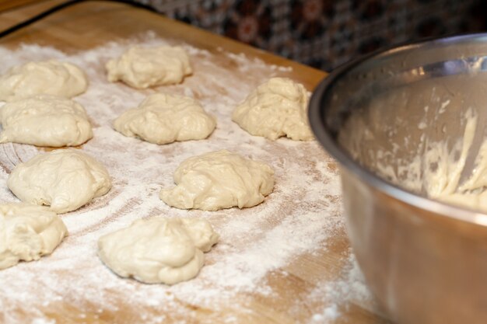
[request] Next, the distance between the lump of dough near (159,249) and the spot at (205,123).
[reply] 26.4cm
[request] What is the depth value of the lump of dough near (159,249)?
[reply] 90.5cm
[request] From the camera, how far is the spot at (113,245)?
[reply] 92.4cm
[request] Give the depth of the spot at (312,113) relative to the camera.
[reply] 79.1cm
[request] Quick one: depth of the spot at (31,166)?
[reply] 103.3cm
